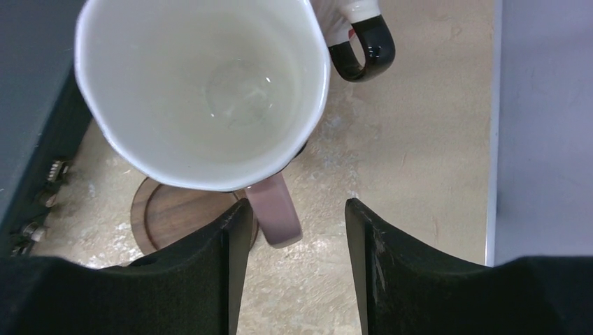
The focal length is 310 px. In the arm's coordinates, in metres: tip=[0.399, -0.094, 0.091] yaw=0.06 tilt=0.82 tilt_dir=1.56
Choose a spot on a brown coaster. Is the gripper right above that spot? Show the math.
Brown coaster: at (171, 211)
Going straight down, the gripper lands at: (298, 203)
Error right in the image ~ -0.086 m
Error up in the image ~ -0.017 m
Image right, in the arm's axes = (cos(yaw), sin(yaw)) = (cos(0.06), sin(0.06)) = (0.998, 0.060)
Image up, in the arm's axes = (-sin(yaw), cos(yaw)) = (-0.060, 0.998)
Move = error right * image right + error up * image up = -0.086 * (0.998, 0.060) + (-0.017) * (-0.060, 0.998) = (-0.085, -0.022) m
Target = tip + move = (0.399, -0.094) + (-0.085, -0.022) = (0.314, -0.116) m
Distance to move = sqrt((-0.085)**2 + (-0.022)**2) = 0.088 m
Lined up (within 0.02 m)? 0.088 >= 0.02, so no
